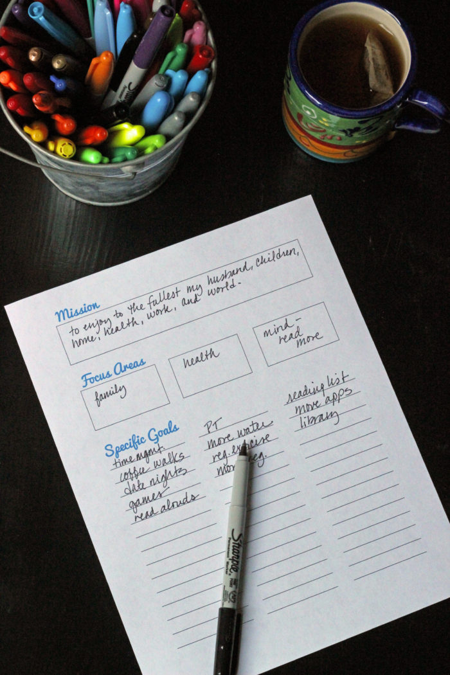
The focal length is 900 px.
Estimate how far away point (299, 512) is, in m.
0.662
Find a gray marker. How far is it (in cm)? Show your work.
Pixel: (148, 93)
Endpoints: (130, 114), (164, 75)
Span in the image = sqrt((164 - 130)^2 + (114 - 75)^2) = 52 px
True span: about 3.4 cm
Distance = focal length * true span / span in the image = 900 * 3.4 / 52 = 58.8 cm
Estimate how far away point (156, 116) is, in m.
0.585
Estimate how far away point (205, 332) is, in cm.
67.7
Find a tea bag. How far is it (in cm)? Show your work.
Pixel: (377, 69)
Endpoints: (370, 30), (382, 101)
Span in the image = sqrt((382 - 370)^2 + (101 - 30)^2) = 72 px
True span: about 5.1 cm
Distance = focal length * true span / span in the image = 900 * 5.1 / 72 = 63.8 cm
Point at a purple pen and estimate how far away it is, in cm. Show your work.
Pixel: (141, 58)
Endpoints: (106, 107), (171, 8)
Span in the image = sqrt((171 - 106)^2 + (107 - 8)^2) = 118 px
True span: about 7.5 cm
Distance = focal length * true span / span in the image = 900 * 7.5 / 118 = 57.2 cm
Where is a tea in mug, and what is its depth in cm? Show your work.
Pixel: (351, 62)
Endpoints: (301, 44), (400, 79)
Span in the image = sqrt((400 - 301)^2 + (79 - 44)^2) = 105 px
True span: about 7.5 cm
Distance = focal length * true span / span in the image = 900 * 7.5 / 105 = 64.3 cm
